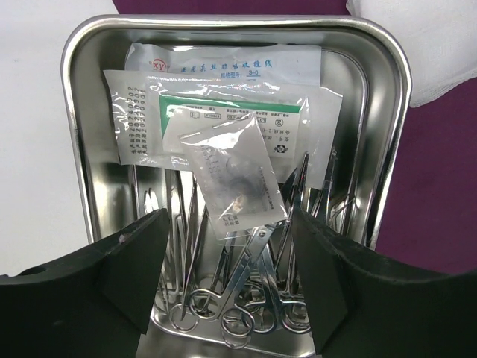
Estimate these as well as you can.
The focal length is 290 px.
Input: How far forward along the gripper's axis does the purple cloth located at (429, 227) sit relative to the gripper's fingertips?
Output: 0.7 centimeters
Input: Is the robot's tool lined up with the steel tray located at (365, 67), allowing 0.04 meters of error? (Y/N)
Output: N
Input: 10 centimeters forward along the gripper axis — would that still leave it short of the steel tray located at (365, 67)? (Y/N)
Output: N
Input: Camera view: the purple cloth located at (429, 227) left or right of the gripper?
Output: right
